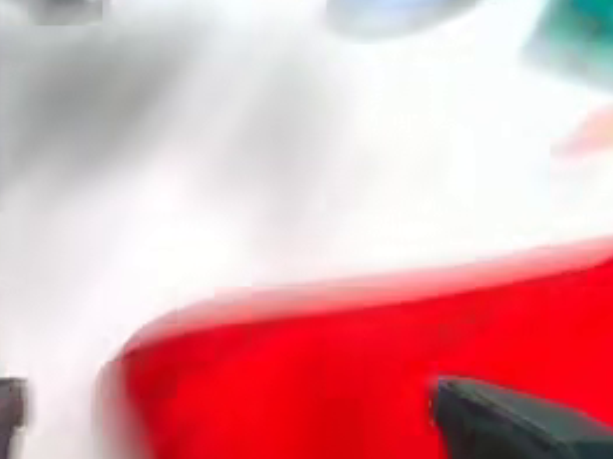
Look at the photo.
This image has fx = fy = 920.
Of the surface at (311, 150) and the surface at (115, 401), the camera is farther from the surface at (311, 150).
Looking through the camera, the surface at (362, 173) is about 307 mm away.
Looking through the camera, the surface at (308, 54) is about 385 mm away.
The z-distance from the camera to the surface at (513, 429) is 86 mm.
The segment joining the surface at (602, 52) and the surface at (311, 150) has a length of 113 mm.
